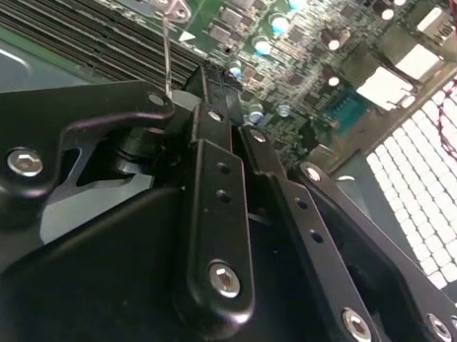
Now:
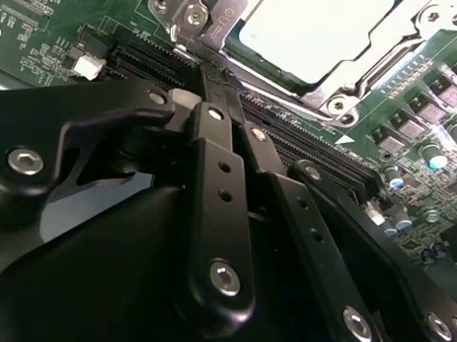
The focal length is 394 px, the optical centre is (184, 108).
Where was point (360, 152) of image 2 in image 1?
[203, 48]
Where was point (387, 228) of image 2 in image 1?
hidden
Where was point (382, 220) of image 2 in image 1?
hidden
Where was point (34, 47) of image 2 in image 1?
out of view
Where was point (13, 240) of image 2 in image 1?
on the gripper
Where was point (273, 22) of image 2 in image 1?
out of view
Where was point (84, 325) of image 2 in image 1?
on the gripper
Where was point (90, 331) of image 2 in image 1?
on the gripper
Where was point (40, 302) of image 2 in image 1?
on the gripper
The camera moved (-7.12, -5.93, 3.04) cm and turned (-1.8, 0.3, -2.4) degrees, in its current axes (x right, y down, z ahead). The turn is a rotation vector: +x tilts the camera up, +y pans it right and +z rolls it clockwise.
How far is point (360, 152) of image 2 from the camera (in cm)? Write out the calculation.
Same point in image 1: (203, 48)
Lens distortion: small
Without the rotation = (203, 48) rotated by (1.8, -0.3, 2.4) degrees = (204, 36)
Disparity in x = 204 − 360 = -156 px
Pixels from centre = 204 − 184 = 20 px
Depth = (focal length × move right − pixels from centre × move ahead) / disparity = (394 × (-7.12) − 20 × 3.04) / (-156) = (-2805.28 − 60.8) / (-156) = -2866.08 / (-156) = 18.4 cm
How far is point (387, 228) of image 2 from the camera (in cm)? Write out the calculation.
Same point in image 1: hidden, so can't triangulate
Depth by eye ≈ 20.0 cm
